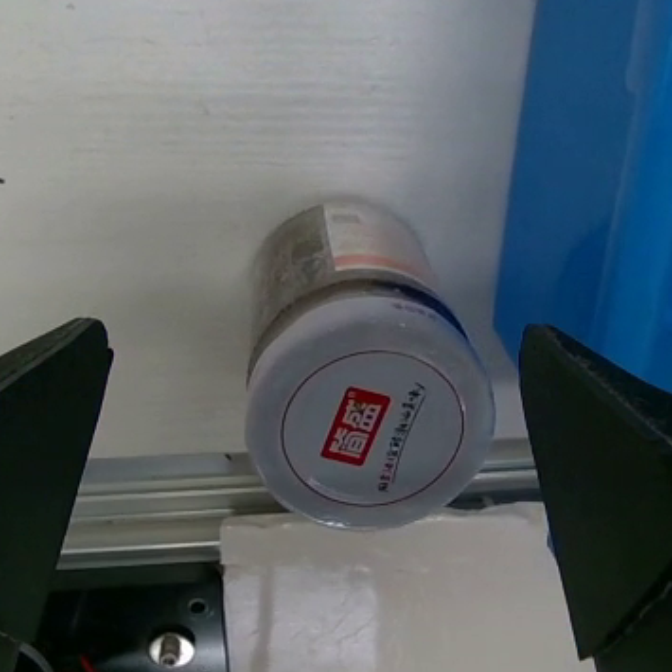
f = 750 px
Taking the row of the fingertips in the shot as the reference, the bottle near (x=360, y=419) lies below it.
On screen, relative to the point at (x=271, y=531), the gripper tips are higher.
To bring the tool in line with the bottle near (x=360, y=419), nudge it right.
